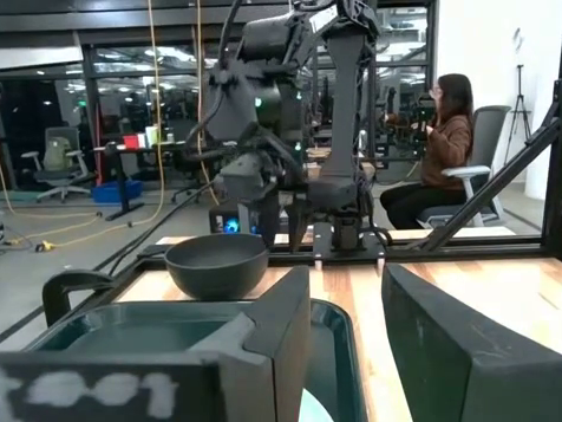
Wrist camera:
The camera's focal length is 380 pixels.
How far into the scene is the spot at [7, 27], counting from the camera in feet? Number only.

15.0

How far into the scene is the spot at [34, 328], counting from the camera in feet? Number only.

7.0

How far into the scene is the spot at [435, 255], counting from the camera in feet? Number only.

2.1

